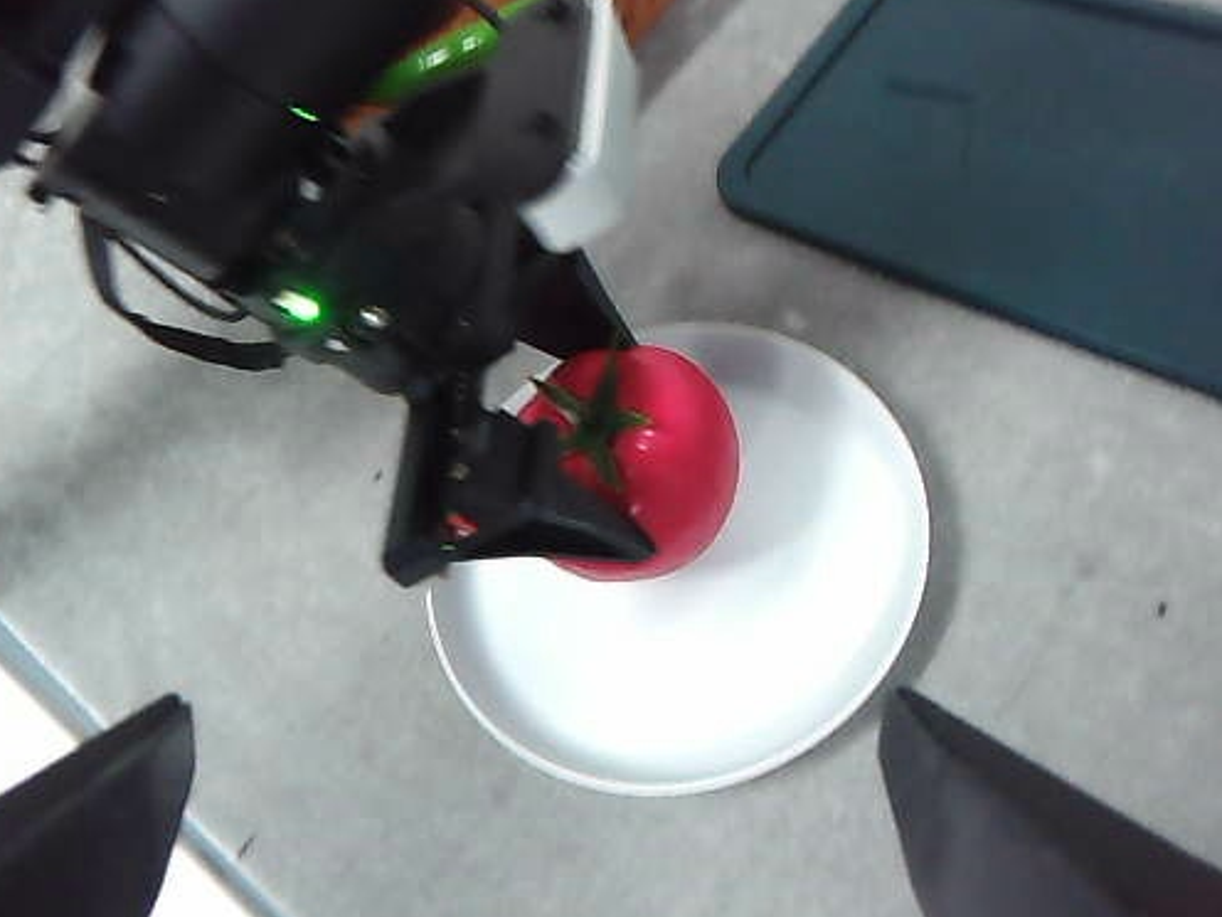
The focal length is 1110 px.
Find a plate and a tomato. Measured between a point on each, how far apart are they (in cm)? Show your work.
Plate: pixel (678, 684), depth ≈ 39.1 cm
Tomato: pixel (646, 425), depth ≈ 34.6 cm
Gap across the image ≈ 9.1 cm
Depth gap = 39.1 - 34.6 = 4.5 cm
Distance = √(gap across the image² + depth gap²) = √(9.1² + 4.5²) = 10.2 cm
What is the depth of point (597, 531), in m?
0.327
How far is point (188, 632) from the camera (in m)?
0.481
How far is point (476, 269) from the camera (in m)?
0.279
